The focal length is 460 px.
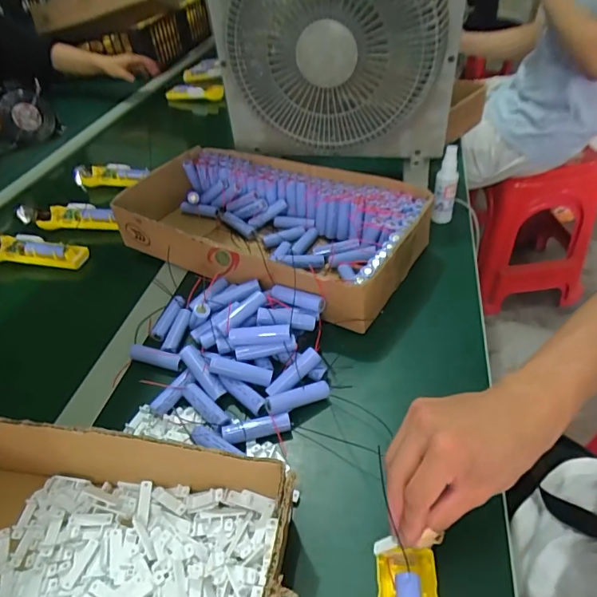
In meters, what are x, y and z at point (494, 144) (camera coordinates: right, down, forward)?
(0.557, -0.439, 1.302)

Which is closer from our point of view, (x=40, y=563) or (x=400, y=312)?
(x=40, y=563)

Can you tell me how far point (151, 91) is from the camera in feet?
4.140

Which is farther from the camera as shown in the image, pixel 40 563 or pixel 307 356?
pixel 307 356

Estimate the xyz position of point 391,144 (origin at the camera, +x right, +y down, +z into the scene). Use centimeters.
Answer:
(15.6, -26.0, 77.0)

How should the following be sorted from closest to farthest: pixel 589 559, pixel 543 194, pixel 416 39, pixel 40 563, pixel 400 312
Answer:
pixel 40 563
pixel 589 559
pixel 400 312
pixel 416 39
pixel 543 194

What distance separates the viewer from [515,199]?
1.407 metres

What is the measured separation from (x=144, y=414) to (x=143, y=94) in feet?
3.621

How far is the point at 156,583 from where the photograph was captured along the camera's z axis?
0.338 metres

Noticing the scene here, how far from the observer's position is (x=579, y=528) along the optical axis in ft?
1.457

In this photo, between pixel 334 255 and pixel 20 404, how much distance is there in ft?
1.801

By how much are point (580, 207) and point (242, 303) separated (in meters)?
1.332

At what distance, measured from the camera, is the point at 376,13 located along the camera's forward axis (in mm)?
611

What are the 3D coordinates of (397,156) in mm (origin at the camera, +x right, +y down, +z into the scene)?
(174, -250, 810)

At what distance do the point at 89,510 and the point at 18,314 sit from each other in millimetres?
462

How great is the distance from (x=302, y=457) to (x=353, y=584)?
110mm

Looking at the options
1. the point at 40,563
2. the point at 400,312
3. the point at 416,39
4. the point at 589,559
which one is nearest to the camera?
the point at 40,563

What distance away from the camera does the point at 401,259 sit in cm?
55.7

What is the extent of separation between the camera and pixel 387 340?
535mm

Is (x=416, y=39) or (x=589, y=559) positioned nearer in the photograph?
(x=589, y=559)

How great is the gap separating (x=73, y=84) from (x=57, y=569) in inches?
57.95

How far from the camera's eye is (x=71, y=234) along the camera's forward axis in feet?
2.593

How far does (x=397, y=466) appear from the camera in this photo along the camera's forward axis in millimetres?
328
